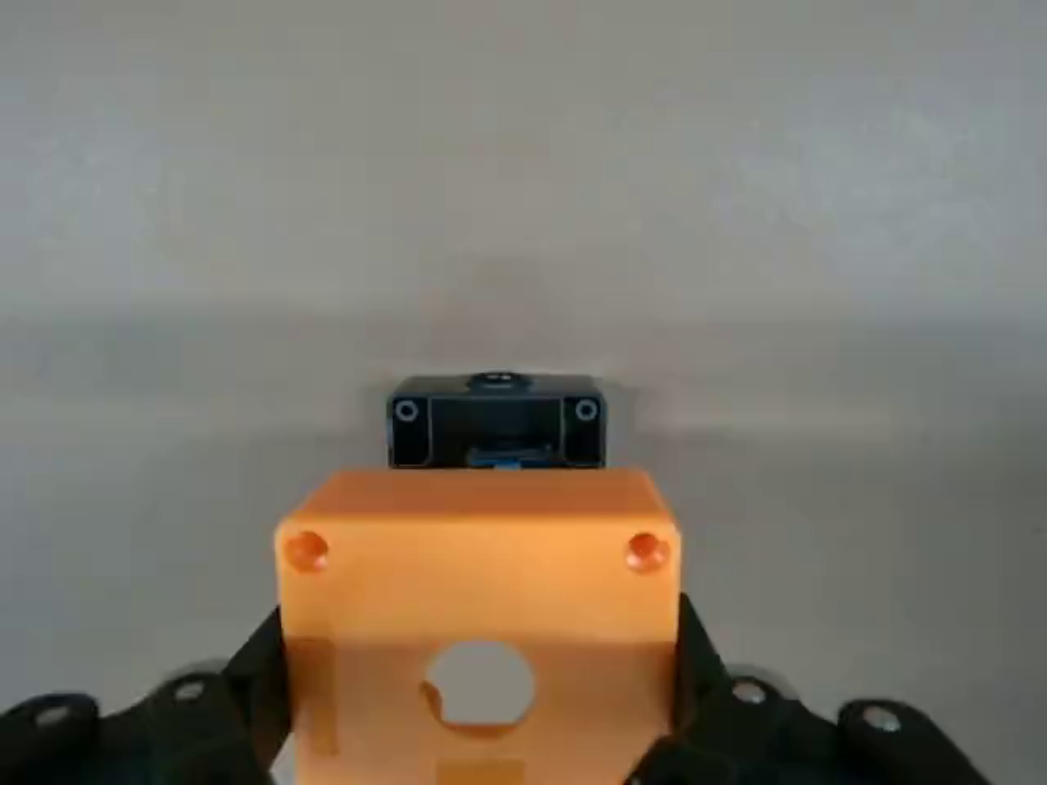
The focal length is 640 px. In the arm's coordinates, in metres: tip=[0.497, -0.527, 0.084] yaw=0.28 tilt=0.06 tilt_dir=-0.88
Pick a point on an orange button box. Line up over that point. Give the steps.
Orange button box: pixel (478, 589)
Where the gripper would land: (502, 494)
Gap right in the image ~ -0.001 m
Gap up in the image ~ 0.022 m, ignoring height (the point only appears below the landing spot because of the viewpoint)
Image right, in the arm's axes = (cos(yaw), sin(yaw)) = (cos(0.28), sin(0.28)) = (0.961, 0.276)
Image up, in the arm's axes = (-sin(yaw), cos(yaw)) = (-0.276, 0.961)
Move = gap right * image right + gap up * image up = -0.001 * (0.961, 0.276) + 0.022 * (-0.276, 0.961) = (-0.007, 0.021) m
New position = tip + move = (0.497, -0.527) + (-0.007, 0.021) = (0.490, -0.506) m
Length of the move = sqrt((-0.007)**2 + 0.021**2) = 0.022 m
Lined up before moving (within 0.02 m)? 0.022 >= 0.02, so no
